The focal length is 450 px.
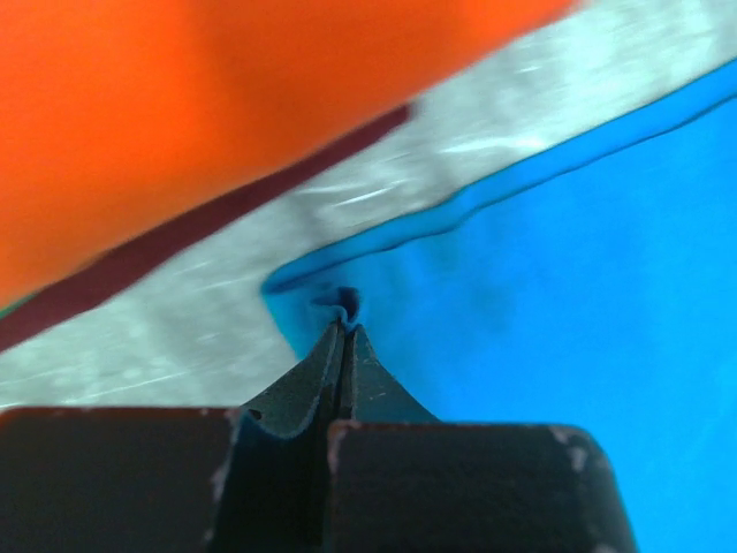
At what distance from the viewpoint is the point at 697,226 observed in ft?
0.698

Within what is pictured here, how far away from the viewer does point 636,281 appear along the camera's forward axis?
0.219 m

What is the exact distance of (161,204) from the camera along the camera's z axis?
0.152 meters

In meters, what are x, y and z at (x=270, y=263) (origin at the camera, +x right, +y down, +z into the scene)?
(-0.038, -0.006, 0.177)

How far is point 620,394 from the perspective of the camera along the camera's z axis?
0.833 feet

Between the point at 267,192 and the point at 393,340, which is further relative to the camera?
the point at 393,340

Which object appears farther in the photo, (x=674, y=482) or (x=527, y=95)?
(x=674, y=482)

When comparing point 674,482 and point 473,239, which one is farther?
point 674,482

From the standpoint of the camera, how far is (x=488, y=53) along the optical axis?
0.160m

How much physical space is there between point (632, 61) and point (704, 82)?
0.118 ft

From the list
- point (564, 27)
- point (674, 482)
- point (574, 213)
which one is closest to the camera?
point (564, 27)

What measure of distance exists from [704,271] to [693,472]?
0.169 metres

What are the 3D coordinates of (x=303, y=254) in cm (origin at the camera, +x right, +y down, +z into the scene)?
(-2.5, -1.0, 17.8)

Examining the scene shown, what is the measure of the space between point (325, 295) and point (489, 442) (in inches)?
6.13

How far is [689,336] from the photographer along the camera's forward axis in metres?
0.246

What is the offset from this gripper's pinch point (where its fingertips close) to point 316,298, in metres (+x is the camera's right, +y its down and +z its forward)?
(-0.015, -0.010, 0.037)

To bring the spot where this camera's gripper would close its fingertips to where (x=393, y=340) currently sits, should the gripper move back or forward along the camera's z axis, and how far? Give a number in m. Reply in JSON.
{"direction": "forward", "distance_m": 0.054}

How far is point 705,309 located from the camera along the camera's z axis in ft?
0.785

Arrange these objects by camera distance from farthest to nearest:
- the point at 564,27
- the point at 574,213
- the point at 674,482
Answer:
the point at 674,482
the point at 574,213
the point at 564,27

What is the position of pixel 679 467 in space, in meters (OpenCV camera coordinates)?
(0.212, 0.127, 0.302)

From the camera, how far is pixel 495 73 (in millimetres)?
163

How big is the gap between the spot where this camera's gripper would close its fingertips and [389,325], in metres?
0.052

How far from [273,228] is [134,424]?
143 millimetres

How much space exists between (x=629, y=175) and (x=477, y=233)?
7.2cm

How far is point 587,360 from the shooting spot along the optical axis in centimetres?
23.6

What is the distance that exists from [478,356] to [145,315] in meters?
0.148

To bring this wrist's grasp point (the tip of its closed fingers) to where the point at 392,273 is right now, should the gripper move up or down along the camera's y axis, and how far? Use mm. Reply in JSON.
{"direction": "up", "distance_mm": 20}
